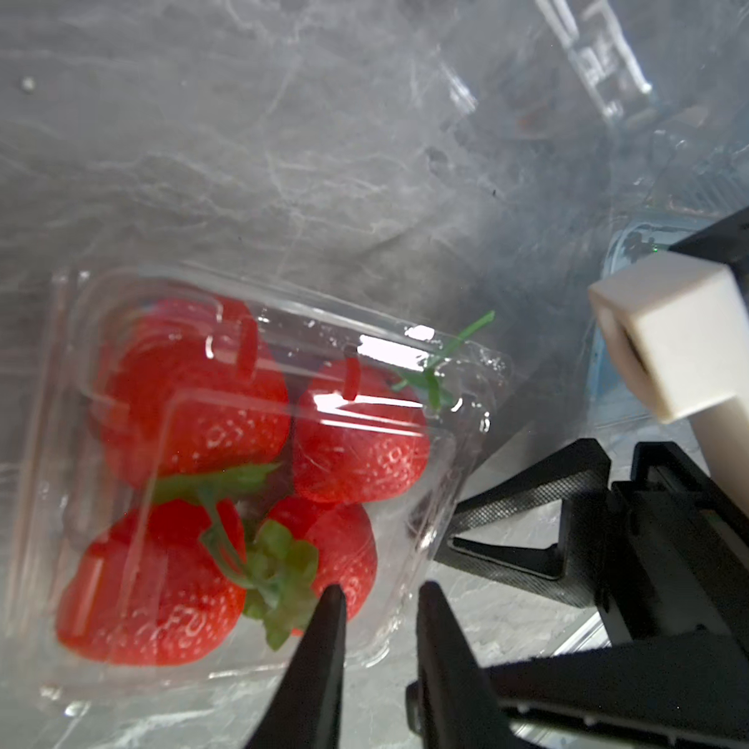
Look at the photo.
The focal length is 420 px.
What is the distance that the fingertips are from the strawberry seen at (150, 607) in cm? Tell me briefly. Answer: The straight-line distance between the gripper tips and the strawberry seen at (150, 607) is 5.7cm.
